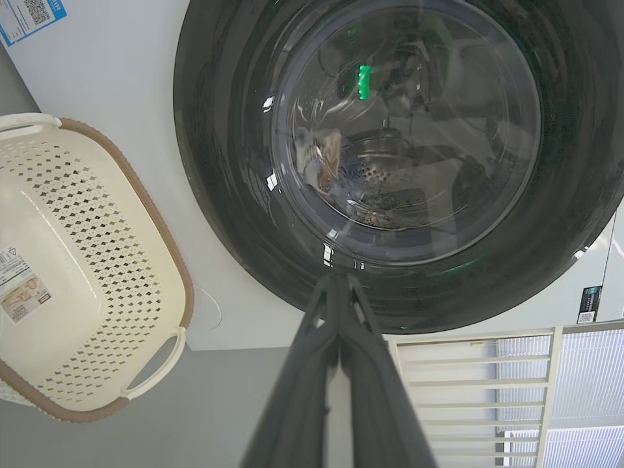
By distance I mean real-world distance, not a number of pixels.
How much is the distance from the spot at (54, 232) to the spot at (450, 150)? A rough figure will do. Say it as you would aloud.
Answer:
fifty-two centimetres
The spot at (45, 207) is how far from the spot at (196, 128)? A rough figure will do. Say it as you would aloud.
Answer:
twenty-five centimetres
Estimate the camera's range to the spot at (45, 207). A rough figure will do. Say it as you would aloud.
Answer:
forty-four centimetres
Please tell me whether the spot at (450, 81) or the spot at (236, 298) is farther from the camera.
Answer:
the spot at (236, 298)
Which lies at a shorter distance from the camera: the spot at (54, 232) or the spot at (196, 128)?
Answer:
the spot at (196, 128)
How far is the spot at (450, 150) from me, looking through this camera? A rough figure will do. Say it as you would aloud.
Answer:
thirty-six centimetres
